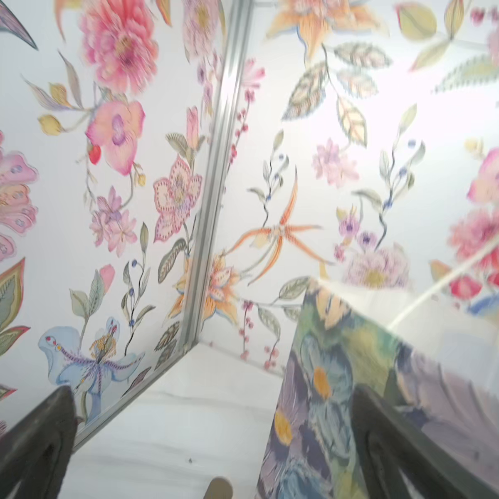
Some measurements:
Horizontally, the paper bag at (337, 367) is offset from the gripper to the right.
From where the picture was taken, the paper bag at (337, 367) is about 17.3cm away.
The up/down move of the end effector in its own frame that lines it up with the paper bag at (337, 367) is 5.4cm down.
